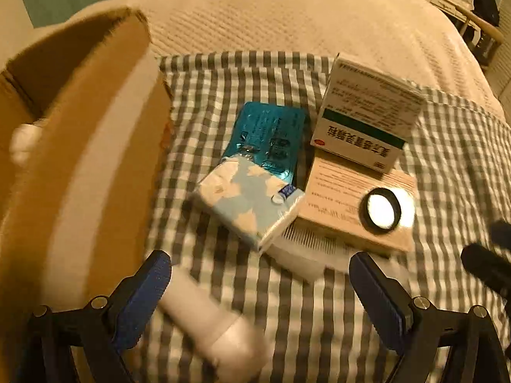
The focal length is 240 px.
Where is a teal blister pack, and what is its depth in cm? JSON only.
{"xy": [269, 136], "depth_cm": 22.9}
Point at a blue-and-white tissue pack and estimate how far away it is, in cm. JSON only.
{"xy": [249, 197], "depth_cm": 16.3}
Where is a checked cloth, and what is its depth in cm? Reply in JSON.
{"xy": [461, 163], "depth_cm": 23.0}
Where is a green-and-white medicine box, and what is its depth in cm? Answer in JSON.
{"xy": [365, 117], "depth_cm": 15.9}
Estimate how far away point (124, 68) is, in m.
0.123
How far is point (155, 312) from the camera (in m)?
0.158
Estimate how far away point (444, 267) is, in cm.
16.8
